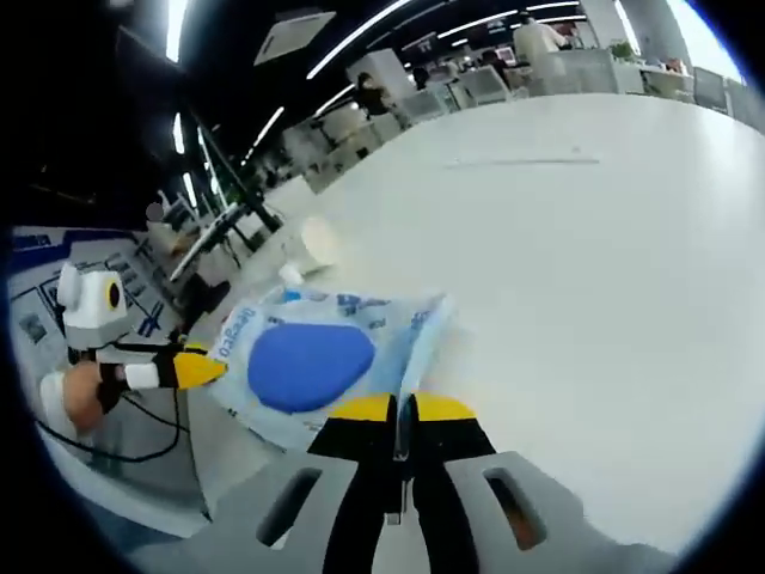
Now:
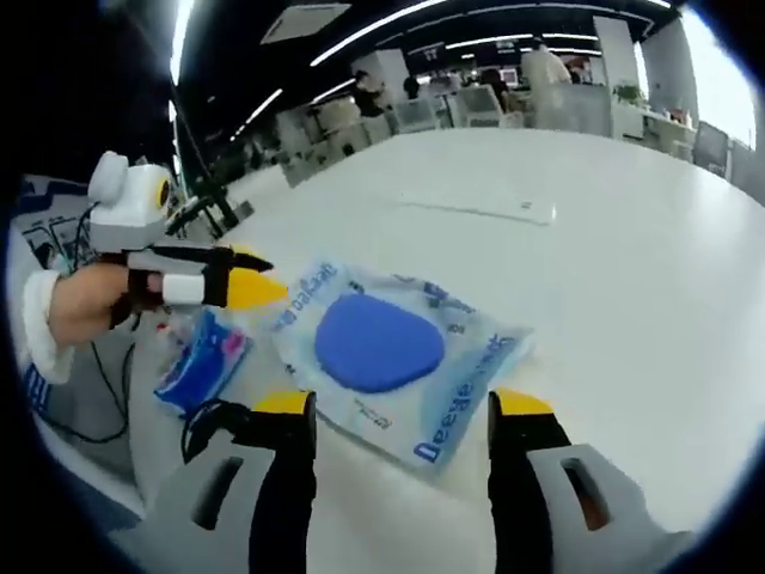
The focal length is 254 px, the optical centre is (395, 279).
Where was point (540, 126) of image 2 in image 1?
[547, 94]
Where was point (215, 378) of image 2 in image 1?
hidden
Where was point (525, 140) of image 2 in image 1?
[546, 106]
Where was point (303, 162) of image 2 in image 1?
[318, 173]
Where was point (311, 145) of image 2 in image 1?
[325, 155]
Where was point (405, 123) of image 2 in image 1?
[416, 115]
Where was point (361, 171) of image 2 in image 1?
[400, 156]
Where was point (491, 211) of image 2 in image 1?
[548, 159]
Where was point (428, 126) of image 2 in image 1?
[438, 113]
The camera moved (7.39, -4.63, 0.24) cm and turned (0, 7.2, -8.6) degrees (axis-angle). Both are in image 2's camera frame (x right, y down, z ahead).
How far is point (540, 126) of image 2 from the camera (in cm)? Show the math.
In image 1: (547, 94)
Lens distortion: too large to triangulate
Depth by eye ≈ 104.5 cm
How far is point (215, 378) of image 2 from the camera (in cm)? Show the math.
In image 1: hidden, so can't triangulate
Depth by eye ≈ 19.5 cm
